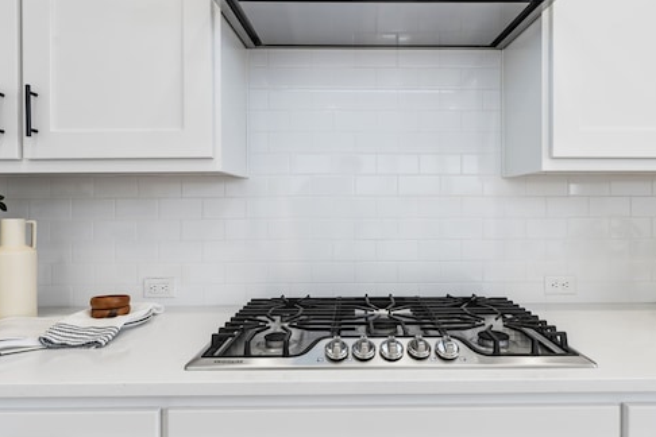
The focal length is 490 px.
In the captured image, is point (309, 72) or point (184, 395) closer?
point (184, 395)

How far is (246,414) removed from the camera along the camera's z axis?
1.08 metres

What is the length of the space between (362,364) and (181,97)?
900mm

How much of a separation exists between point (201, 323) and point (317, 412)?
65 cm

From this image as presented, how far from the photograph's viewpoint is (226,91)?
1497mm

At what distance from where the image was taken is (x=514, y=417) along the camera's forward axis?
104cm

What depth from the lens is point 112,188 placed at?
1.82 m

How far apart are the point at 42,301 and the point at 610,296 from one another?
2.07 meters

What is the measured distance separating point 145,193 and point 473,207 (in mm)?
1194

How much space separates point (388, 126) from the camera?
1771mm

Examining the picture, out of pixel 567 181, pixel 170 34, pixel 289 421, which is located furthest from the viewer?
pixel 567 181

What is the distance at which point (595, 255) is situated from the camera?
68.3 inches

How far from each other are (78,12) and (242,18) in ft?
1.48

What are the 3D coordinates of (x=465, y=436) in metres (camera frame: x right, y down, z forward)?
(0.30, 0.48, 1.05)

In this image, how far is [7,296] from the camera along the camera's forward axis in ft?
5.01

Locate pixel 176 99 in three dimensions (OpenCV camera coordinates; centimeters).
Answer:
(-43, -34, 143)

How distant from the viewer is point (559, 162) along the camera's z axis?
4.57ft

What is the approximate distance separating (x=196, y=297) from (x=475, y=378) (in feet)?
3.68

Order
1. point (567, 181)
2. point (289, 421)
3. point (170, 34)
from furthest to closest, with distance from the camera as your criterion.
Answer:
point (567, 181) > point (170, 34) > point (289, 421)

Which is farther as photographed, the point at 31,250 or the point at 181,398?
the point at 31,250

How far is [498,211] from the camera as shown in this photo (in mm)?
1758

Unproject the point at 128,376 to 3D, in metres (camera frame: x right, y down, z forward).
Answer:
(-0.43, 0.35, 1.10)

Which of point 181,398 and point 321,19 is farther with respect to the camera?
point 321,19
